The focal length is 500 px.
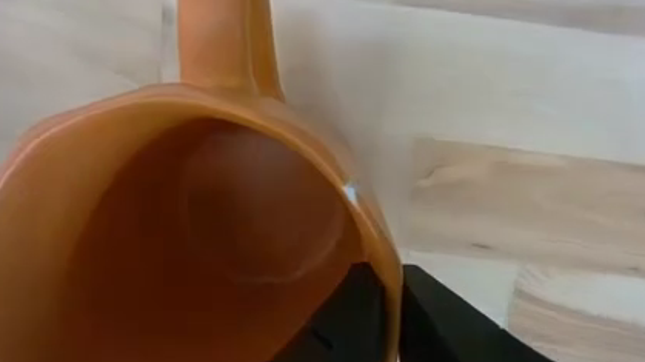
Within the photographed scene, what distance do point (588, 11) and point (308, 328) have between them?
165 mm

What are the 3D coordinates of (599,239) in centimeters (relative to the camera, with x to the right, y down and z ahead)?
(11.0, 2.3, 19.2)

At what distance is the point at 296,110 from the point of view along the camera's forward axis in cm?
19.2

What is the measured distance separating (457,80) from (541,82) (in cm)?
3.1

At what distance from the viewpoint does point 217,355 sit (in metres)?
0.14

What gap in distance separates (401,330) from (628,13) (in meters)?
0.16

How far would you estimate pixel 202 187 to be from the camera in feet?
0.58

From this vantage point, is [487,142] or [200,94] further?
[487,142]

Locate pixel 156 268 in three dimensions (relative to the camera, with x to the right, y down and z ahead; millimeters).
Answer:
(-53, 28, 160)

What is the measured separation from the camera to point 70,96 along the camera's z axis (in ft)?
0.65

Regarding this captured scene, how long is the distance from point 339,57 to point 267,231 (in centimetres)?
7.0

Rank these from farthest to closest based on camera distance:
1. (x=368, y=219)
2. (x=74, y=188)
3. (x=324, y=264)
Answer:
(x=324, y=264)
(x=74, y=188)
(x=368, y=219)

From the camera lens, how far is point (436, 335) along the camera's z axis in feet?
0.23

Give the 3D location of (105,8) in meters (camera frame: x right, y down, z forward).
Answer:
(-0.081, -0.065, 0.191)

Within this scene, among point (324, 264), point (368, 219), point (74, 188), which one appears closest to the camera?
point (368, 219)

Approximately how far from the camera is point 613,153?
0.19 m

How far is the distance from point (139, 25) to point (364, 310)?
156 millimetres

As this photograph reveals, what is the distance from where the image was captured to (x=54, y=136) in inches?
4.27

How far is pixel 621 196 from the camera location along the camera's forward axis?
188mm

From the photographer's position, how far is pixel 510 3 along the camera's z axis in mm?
179

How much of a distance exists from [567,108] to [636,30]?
3.6cm

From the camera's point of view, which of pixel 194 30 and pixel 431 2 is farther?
pixel 431 2

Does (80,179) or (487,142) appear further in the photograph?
(487,142)
